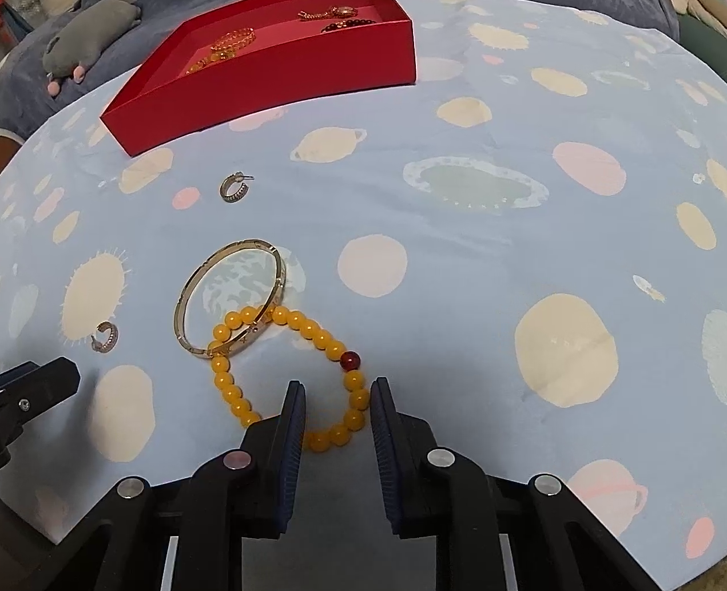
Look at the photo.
[INFO] further back: pixel [266, 582] or pixel [470, 234]: Pixel [470, 234]
[INFO] true distance pixel [141, 334] to pixel [163, 325]: 15 mm
[INFO] farther from viewpoint pixel [638, 297] vs pixel [141, 334]: Pixel [141, 334]
[INFO] pixel [496, 466] depth: 106 mm
[INFO] true distance pixel [496, 466] to pixel [266, 582]: 93 mm
[INFO] depth order pixel [624, 396] vs pixel [163, 325] - farther: Pixel [163, 325]
[INFO] estimated 3D distance, pixel [638, 297] to pixel [624, 396]: 47 mm
